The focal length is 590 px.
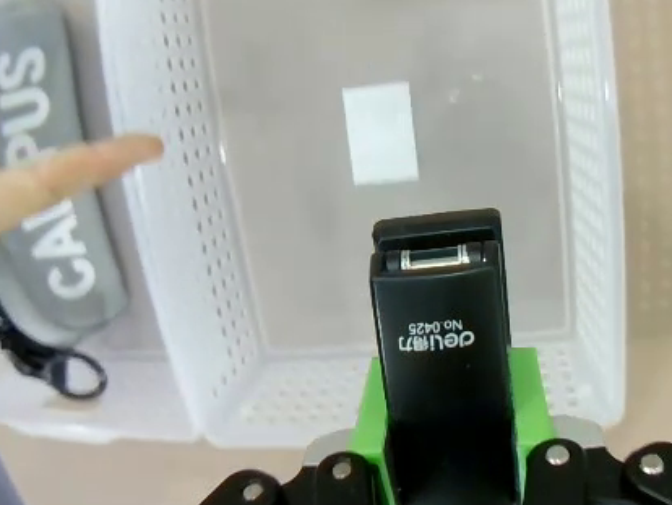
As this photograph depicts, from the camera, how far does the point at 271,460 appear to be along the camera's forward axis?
391 millimetres

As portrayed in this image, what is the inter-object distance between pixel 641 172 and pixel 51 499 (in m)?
0.541

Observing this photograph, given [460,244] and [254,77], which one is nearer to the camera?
[460,244]

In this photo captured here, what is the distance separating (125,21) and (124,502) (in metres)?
0.379

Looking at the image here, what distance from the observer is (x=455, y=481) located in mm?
123

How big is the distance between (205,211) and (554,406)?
0.205 metres

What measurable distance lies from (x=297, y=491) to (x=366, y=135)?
0.226 meters

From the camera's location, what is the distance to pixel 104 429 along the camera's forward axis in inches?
12.46

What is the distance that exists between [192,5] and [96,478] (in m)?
0.374

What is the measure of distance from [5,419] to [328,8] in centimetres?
32.6

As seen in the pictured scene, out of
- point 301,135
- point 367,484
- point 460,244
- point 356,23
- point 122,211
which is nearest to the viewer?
point 367,484

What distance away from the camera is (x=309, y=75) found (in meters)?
0.303

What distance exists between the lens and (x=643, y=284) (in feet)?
0.984

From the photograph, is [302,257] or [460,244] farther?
[302,257]

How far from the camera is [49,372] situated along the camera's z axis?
0.316 m

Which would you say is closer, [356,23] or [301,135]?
[356,23]

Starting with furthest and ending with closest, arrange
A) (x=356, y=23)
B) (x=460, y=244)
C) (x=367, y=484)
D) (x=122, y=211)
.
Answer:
(x=122, y=211), (x=356, y=23), (x=460, y=244), (x=367, y=484)

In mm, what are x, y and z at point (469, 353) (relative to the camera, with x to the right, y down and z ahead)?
(27, 21, 117)

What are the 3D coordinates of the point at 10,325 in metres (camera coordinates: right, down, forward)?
(-0.182, 0.042, 0.293)

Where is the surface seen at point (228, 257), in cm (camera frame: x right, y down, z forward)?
(-6.2, 0.3, 33.2)

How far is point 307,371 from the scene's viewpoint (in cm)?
33.9

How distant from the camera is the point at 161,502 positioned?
433 mm

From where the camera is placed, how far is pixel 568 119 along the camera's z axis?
0.270 meters
